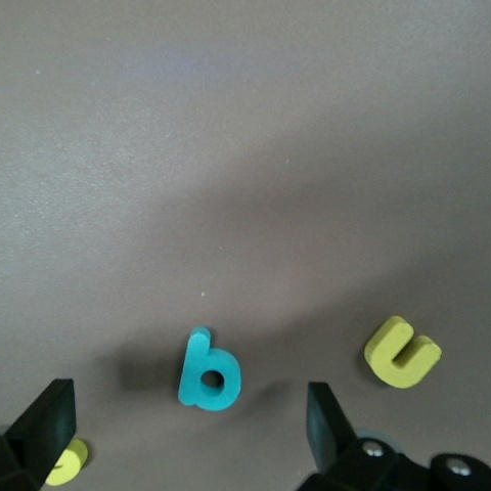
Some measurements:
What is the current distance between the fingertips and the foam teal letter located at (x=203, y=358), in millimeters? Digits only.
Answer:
16
